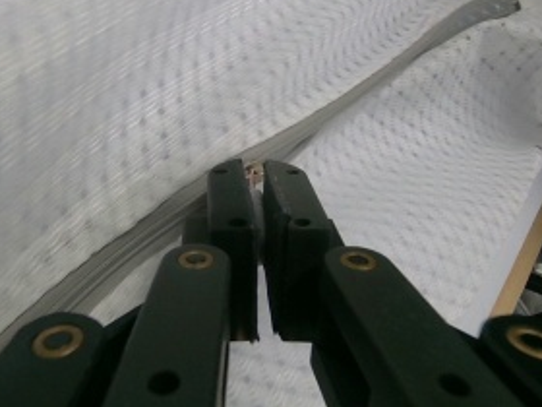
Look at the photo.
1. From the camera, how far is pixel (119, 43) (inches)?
4.9 inches
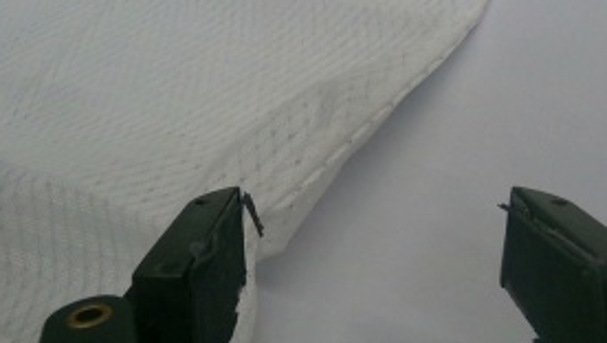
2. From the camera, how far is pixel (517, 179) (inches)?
7.2 inches
